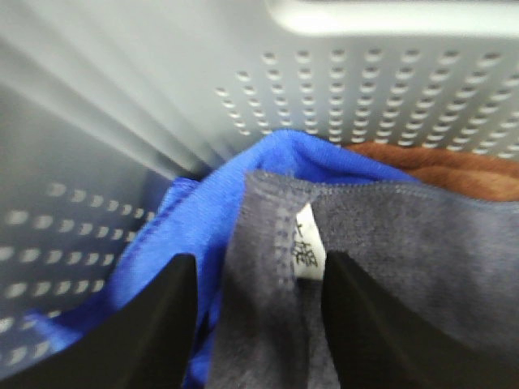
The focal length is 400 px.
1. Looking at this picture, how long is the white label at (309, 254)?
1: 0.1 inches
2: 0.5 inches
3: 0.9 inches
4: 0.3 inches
3
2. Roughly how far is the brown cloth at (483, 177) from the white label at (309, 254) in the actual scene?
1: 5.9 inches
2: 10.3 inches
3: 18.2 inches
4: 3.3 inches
4
